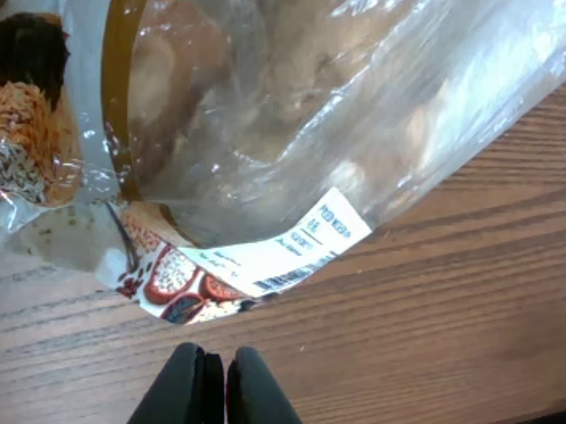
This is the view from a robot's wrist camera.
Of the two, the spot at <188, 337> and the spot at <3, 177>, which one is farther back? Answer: The spot at <188, 337>.
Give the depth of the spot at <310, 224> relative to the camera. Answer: 110 mm.
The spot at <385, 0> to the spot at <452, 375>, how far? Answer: 246 mm.
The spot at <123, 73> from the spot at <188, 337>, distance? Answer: 126 mm.
